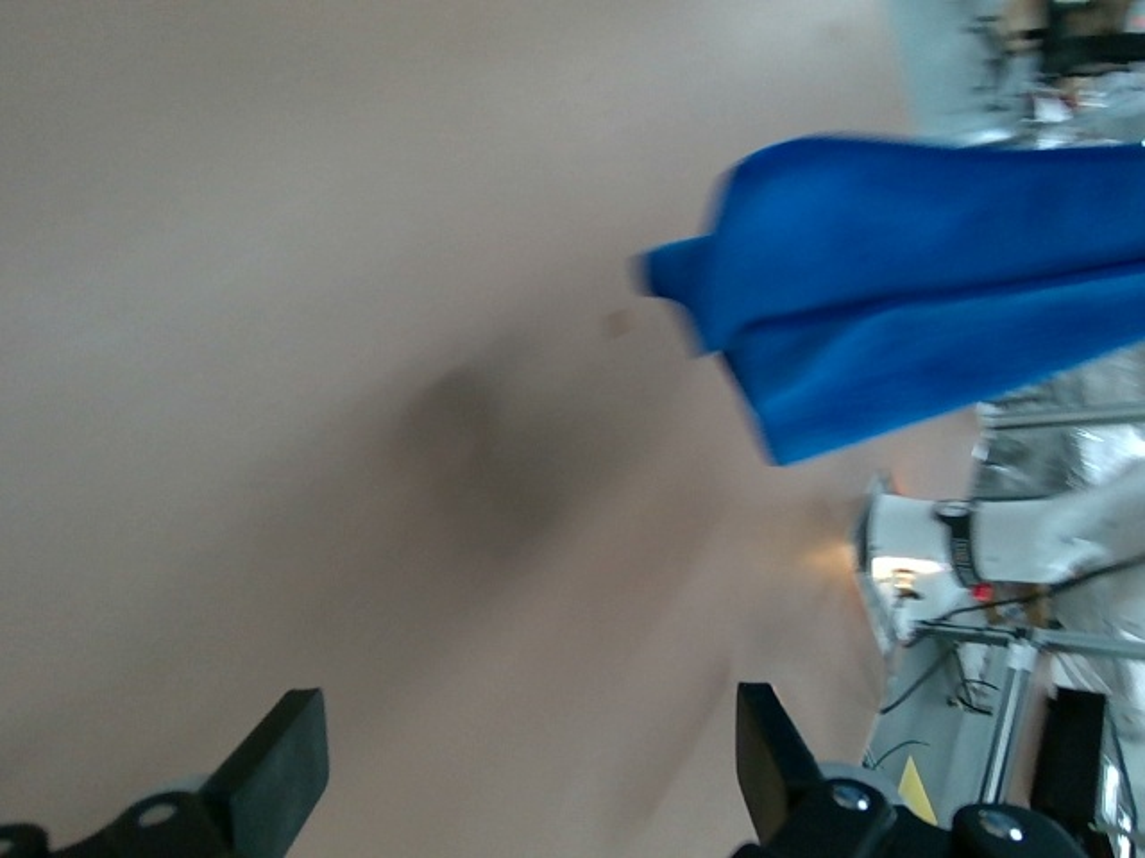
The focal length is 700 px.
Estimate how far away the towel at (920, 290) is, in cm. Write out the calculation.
Actual size ≈ 13.8 cm
Endpoints: (869, 140), (960, 407)
Size in the image = sqrt((960 - 869)^2 + (407 - 140)^2) = 282 px
Distance from the camera = focal length * actual size / size in the image = 700 * 13.8 / 282 = 34.3 cm
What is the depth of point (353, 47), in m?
0.497
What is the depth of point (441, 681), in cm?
50.5
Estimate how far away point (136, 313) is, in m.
0.386
